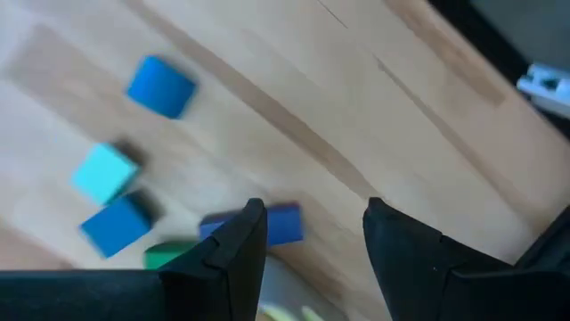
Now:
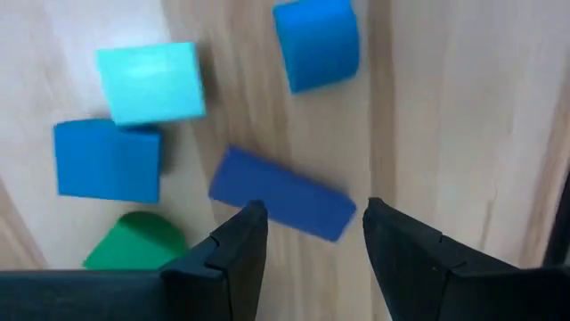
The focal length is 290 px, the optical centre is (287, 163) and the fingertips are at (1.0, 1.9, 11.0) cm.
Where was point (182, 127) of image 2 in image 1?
[146, 186]
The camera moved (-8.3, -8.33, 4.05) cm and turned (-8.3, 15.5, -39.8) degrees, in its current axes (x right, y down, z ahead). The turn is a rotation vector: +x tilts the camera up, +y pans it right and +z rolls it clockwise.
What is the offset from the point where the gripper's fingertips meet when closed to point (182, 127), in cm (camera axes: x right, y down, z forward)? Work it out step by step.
In image 1: (146, 186)
Lens distortion: small
Without the rotation = (146, 186) rotated by (8.3, -15.5, 39.8) degrees = (72, 0)
Parallax in y = 0 - 127 = -127 px
Pixels from centre = 0 - 163 = -163 px
Depth = (focal length * move down - pixels from centre * move ahead) / parallax = (290 * (-8.33) - (-163) * 4.05) / (-127) = (-2415.7 - (-660.15)) / (-127) = -1755.55 / (-127) = 13.8 cm
Right of the camera = (x - centre x) * depth / focal length = (182 - 287) * 13.8 / 290 = -5.0 cm
Down from the camera = (y - centre y) * depth / focal length = (127 - 163) * 13.8 / 290 = -1.7 cm
From the fingertips = (right, down, depth) - fingertips = (-5.0, -1.7, 13.8) - (1.0, 1.9, 11.0) = (-6.0, -3.6, 2.8) cm
Would the fingertips close on that exact spot? no
